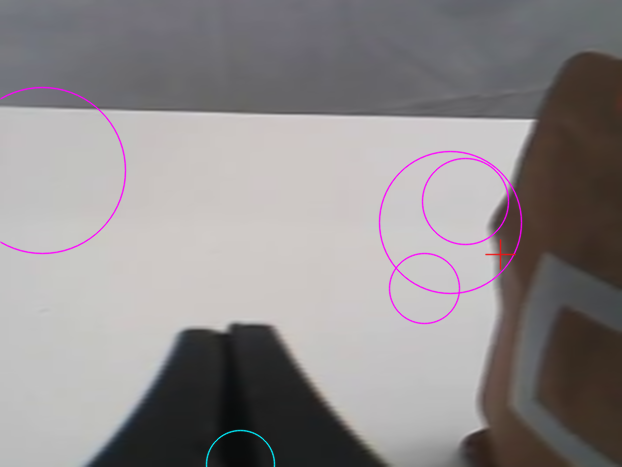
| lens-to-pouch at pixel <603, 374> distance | 28.5 cm |
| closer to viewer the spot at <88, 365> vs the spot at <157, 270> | The spot at <88, 365> |
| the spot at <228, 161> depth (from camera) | 61.4 cm |
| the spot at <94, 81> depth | 92.2 cm |
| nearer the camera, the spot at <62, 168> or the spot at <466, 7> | The spot at <62, 168> |
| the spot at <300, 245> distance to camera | 51.7 cm |
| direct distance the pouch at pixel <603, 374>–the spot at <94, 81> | 74.5 cm |
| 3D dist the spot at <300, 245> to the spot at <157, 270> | 8.6 cm |
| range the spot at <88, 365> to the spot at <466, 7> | 63.6 cm |
